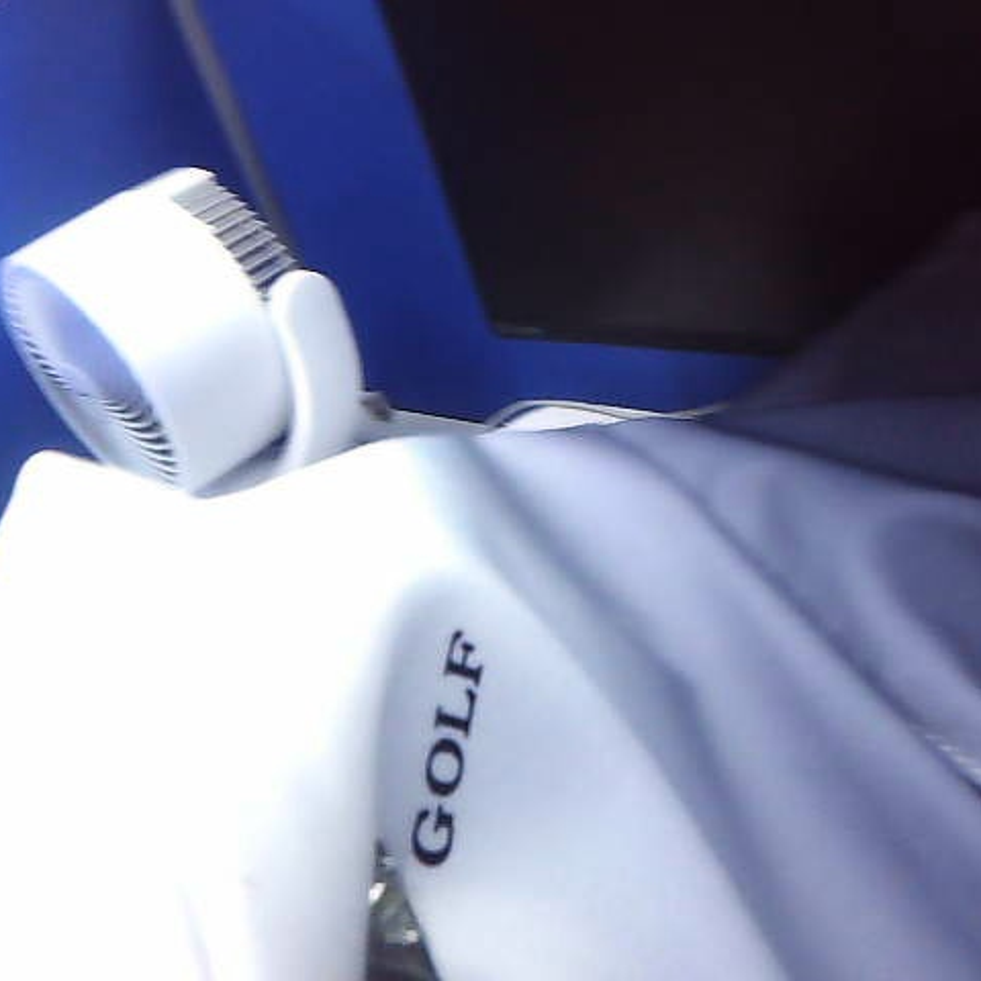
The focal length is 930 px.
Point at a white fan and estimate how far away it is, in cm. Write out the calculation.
Pixel: (164, 317)
Endpoints: (115, 196), (248, 463)
Span in pixels = √((248 − 115)² + (463 − 196)²) = 298 px
Real span ≈ 21.2 cm
Depth = focal length × real span / span in pixels = 930 × 21.2 / 298 = 66.2 cm
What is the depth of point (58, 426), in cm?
78.3
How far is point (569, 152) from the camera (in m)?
0.427
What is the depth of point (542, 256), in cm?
48.5
